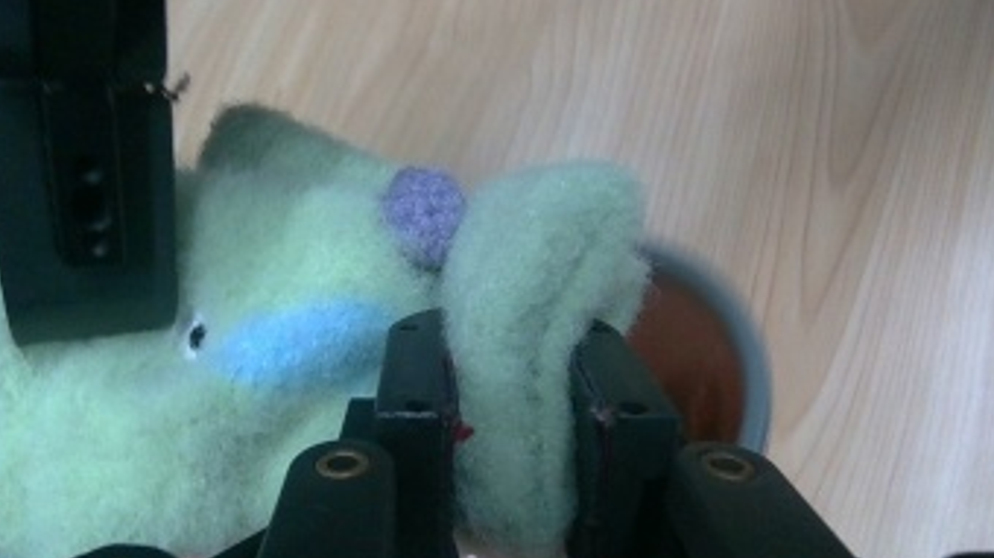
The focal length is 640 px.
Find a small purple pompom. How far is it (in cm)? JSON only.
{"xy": [422, 203], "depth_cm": 9.9}
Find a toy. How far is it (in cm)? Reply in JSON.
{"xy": [130, 436], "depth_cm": 8.9}
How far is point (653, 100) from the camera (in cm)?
25.7
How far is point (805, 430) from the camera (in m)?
0.194
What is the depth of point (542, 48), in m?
0.291
